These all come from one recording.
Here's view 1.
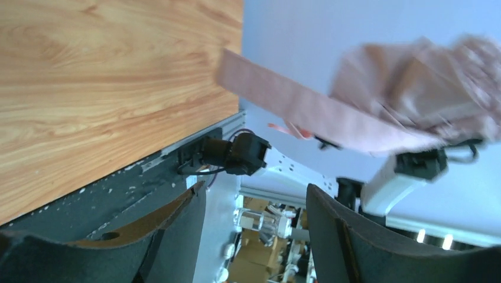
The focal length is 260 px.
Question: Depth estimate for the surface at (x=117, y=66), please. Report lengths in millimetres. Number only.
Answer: 338

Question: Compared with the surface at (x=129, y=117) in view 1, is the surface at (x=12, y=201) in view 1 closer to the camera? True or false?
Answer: true

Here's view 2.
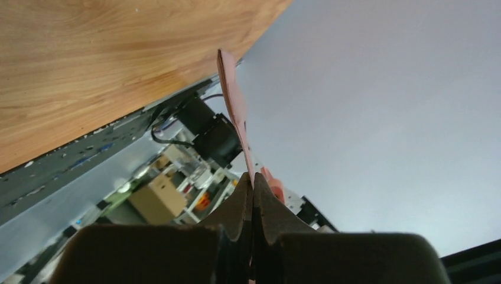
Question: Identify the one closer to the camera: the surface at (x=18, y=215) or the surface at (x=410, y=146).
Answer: surface at (x=18, y=215)

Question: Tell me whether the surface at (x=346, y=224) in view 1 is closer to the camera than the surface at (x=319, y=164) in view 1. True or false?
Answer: true

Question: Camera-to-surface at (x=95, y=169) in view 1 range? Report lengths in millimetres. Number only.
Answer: 327

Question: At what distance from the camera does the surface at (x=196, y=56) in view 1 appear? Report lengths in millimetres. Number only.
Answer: 531

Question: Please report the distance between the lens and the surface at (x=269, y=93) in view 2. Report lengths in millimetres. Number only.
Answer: 770

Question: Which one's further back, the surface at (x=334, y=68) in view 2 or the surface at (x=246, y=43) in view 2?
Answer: surface at (x=334, y=68) in view 2

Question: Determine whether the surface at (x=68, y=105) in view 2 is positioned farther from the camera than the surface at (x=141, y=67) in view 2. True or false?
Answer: false

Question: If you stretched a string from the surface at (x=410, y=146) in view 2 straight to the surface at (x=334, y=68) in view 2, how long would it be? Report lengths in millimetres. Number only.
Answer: 312

